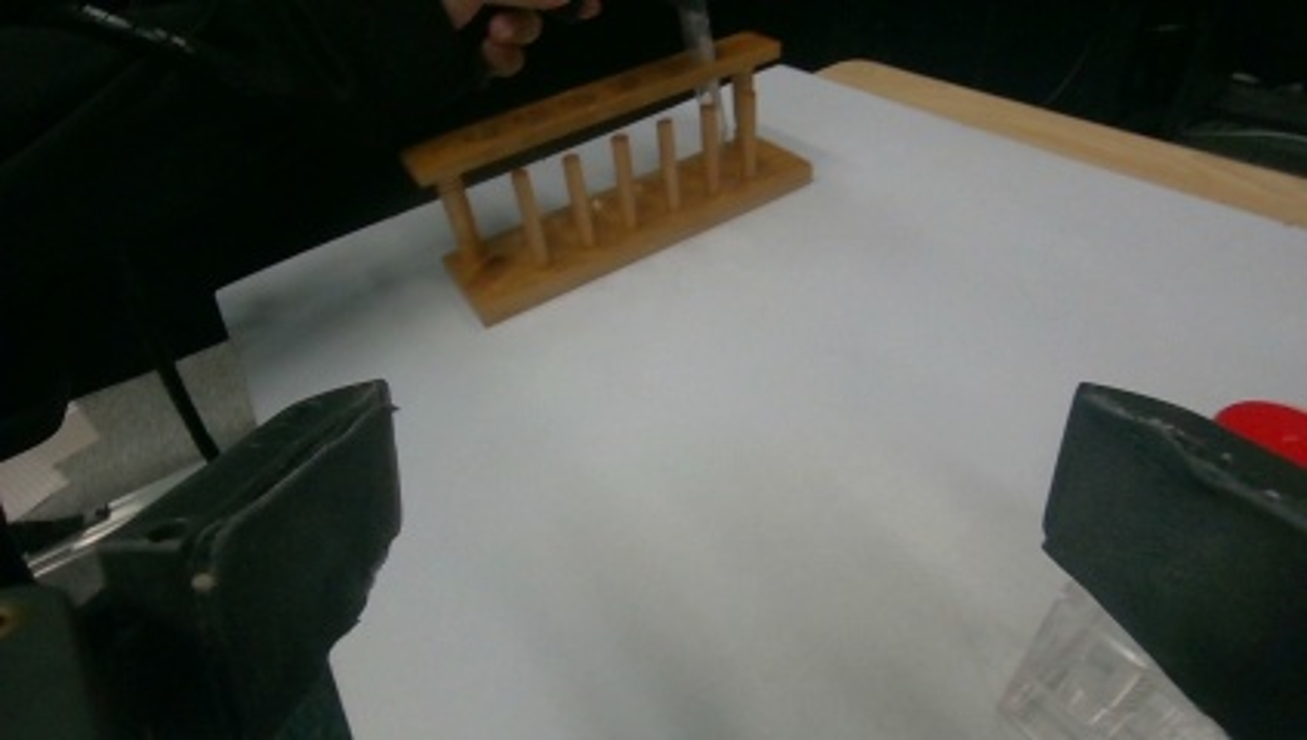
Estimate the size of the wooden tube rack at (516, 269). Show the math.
Actual size ≈ 20.3 cm
Edges: (453, 235), (753, 113)
Size in pixels = √((753 − 453)² + (235 − 113)²) = 324 px
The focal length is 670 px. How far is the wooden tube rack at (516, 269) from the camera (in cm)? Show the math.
Distance from the camera = focal length × actual size ÷ size in pixels = 670 × 20.3 ÷ 324 = 42.0 cm
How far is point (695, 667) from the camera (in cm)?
22.5
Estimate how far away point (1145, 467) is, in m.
0.072
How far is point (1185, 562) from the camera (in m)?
0.068
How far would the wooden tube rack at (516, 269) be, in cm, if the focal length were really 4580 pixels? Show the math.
Distance from the camera = focal length × actual size ÷ size in pixels = 4580 × 20.3 ÷ 324 = 287.0 cm
